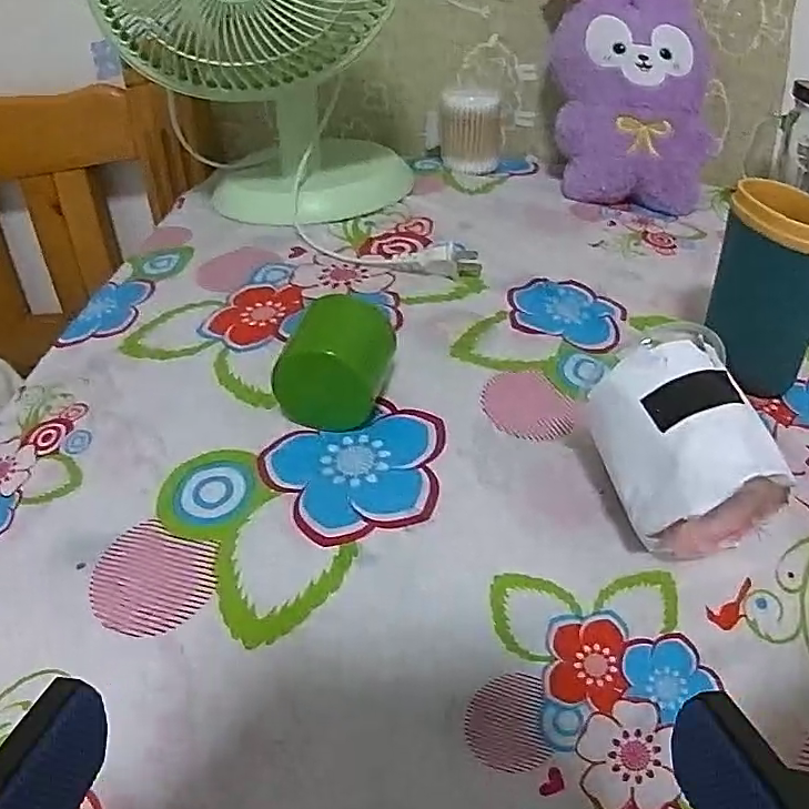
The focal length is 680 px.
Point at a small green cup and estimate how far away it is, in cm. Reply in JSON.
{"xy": [331, 370], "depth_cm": 30.4}
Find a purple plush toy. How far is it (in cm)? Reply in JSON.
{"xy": [627, 53], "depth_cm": 44.3}
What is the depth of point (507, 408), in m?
0.34
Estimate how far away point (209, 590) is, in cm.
26.8
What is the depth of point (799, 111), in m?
0.41
